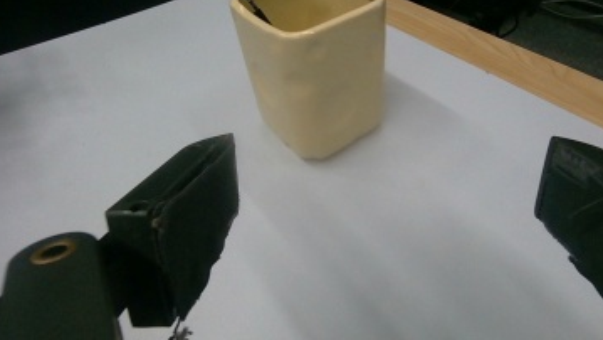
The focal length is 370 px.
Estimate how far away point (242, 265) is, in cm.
22.6
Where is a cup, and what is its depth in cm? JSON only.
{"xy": [314, 51], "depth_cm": 21.1}
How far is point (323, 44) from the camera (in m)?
0.21
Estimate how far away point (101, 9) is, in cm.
61.8
